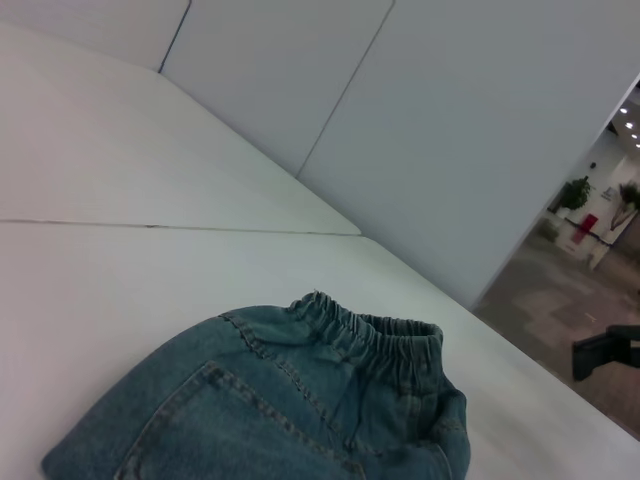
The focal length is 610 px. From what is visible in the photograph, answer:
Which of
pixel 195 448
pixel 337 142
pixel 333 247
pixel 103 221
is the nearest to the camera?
pixel 195 448

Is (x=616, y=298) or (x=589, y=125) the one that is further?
(x=616, y=298)

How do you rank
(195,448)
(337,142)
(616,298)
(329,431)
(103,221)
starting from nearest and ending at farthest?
(195,448) < (329,431) < (103,221) < (337,142) < (616,298)

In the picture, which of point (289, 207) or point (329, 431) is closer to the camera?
point (329, 431)

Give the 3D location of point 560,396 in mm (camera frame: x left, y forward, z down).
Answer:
(-314, 783, 196)

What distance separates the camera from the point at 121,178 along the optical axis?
2.187ft

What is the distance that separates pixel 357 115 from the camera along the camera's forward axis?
3.421 ft

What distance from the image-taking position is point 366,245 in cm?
94.5

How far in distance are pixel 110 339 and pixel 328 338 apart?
0.538 ft

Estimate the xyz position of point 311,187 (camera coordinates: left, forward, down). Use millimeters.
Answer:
(3, 1093, -100)

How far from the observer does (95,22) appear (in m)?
1.107

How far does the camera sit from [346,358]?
1.555ft

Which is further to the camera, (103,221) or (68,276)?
(103,221)

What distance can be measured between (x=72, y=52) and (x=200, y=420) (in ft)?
2.958

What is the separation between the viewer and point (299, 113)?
1102 mm

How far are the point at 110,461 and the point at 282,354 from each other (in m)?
0.162

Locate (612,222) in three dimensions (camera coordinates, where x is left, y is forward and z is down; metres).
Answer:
(-2.667, 5.486, -0.182)

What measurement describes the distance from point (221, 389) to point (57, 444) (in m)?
0.093

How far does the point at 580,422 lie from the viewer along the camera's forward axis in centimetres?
73.7

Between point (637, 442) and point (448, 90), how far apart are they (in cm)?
56.1

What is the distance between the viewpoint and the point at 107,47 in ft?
3.780

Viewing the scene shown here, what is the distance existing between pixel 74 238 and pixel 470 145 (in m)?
0.640

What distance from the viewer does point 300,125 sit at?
1.103 metres
